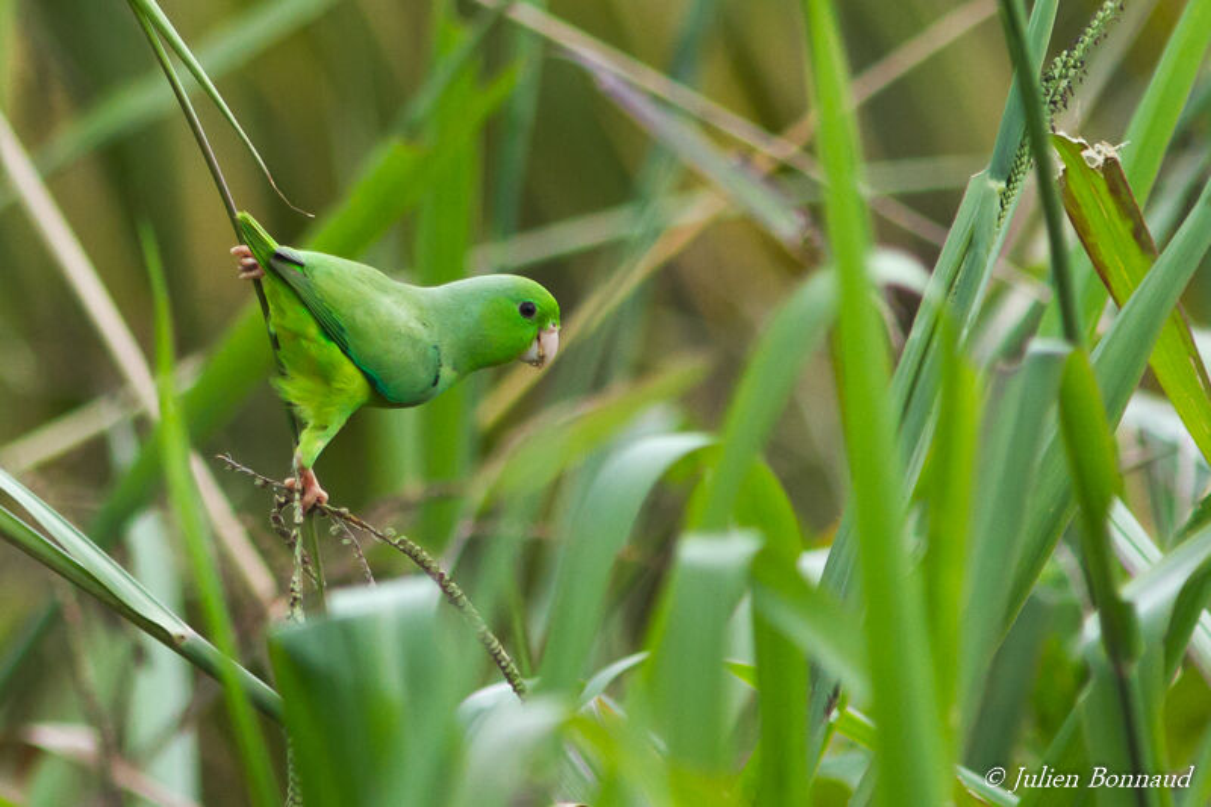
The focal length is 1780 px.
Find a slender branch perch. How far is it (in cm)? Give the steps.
Pixel: (418, 560)
Edges: (221, 454), (524, 682)
Span in pixels = sqrt((524 - 221)^2 + (682 - 454)^2) = 379 px
Physical span ≈ 12.0 cm
Depth = focal length * physical span / span in pixels = 1780 * 12.0 / 379 = 56.4 cm
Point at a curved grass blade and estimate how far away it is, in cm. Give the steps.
Pixel: (203, 547)
Edges: (140, 233), (262, 806)
Span in pixels = sqrt((262 - 140)^2 + (806 - 233)^2) = 586 px
Physical span ≈ 19.5 cm
Depth = focal length * physical span / span in pixels = 1780 * 19.5 / 586 = 59.2 cm
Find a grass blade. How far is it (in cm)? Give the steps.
Pixel: (600, 550)
Edges: (539, 689), (657, 435)
Span in pixels = sqrt((657 - 539)^2 + (689 - 435)^2) = 280 px
Physical span ≈ 9.0 cm
Depth = focal length * physical span / span in pixels = 1780 * 9.0 / 280 = 57.2 cm
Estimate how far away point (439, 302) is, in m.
0.64
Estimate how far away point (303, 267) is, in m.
0.61
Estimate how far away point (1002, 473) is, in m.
0.57
